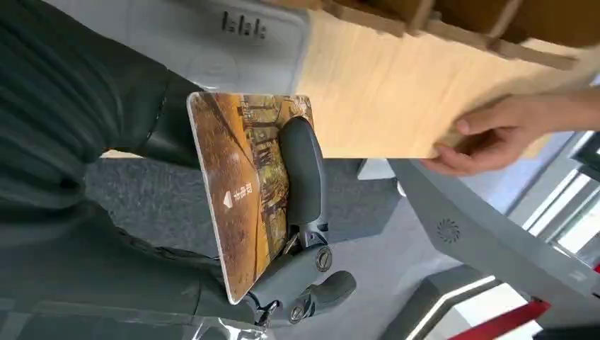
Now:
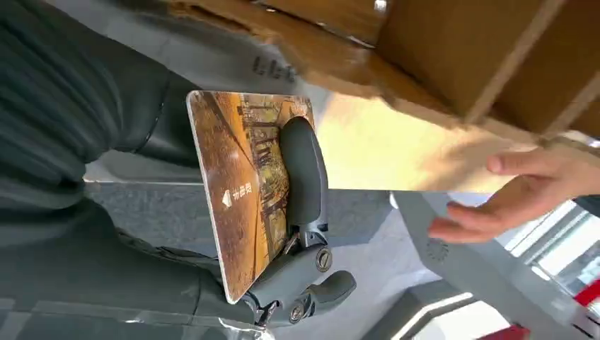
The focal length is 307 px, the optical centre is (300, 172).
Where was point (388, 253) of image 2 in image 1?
[401, 243]
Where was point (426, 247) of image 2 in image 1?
[437, 231]
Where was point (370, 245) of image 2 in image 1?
[382, 236]
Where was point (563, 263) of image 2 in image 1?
[583, 241]
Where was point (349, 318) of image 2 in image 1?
[369, 312]
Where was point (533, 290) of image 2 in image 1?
[550, 264]
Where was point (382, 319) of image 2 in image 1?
[402, 311]
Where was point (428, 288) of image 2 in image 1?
[447, 276]
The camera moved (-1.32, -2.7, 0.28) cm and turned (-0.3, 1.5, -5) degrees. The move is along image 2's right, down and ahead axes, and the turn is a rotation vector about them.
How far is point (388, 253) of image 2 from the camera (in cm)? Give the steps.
In image 1: (401, 243)
Lens distortion: small
Corrected for the turn = (401, 243) rotated by (0.3, -1.5, 5) degrees = (386, 249)
Disparity in y = 249 − 253 = -4 px, too small to triangulate
Depth ≈ 206.6 cm
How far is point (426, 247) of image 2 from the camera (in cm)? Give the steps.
In image 1: (437, 231)
Lens distortion: small
Corrected for the turn = (437, 231) rotated by (0.3, -1.5, 5) degrees = (422, 240)
Disparity in y = 240 − 247 = -7 px, too small to triangulate
Depth ≈ 114.7 cm
